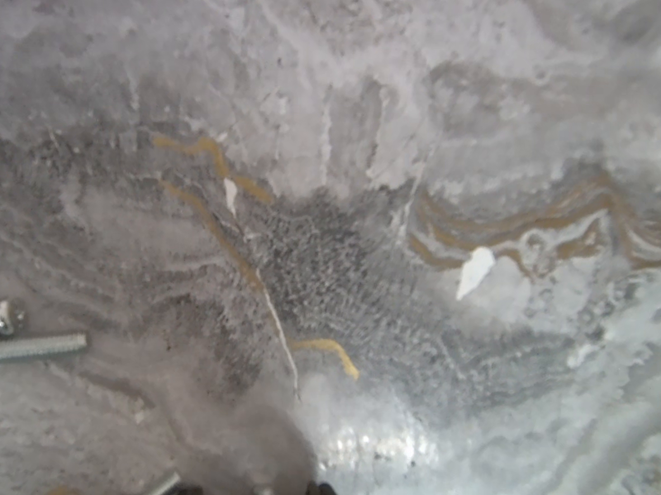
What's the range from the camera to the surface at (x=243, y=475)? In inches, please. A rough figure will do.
3 in.
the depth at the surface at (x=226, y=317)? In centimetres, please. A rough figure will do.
8 cm.
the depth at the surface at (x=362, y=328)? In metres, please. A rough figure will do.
0.09 m.
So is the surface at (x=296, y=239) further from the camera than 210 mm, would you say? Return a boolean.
False
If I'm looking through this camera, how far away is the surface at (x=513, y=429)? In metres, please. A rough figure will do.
0.11 m.
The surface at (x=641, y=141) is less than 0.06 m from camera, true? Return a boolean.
False
